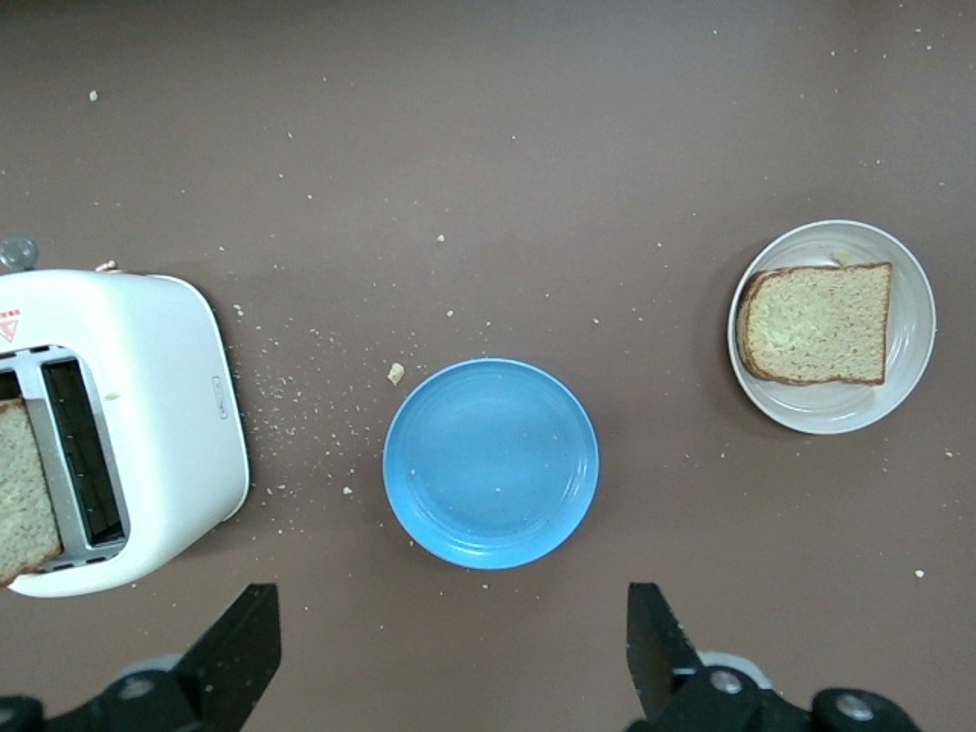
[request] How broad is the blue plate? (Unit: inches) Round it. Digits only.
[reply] 8
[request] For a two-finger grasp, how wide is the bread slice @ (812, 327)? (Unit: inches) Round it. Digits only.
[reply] 6
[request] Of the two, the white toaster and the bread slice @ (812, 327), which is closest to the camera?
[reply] white toaster
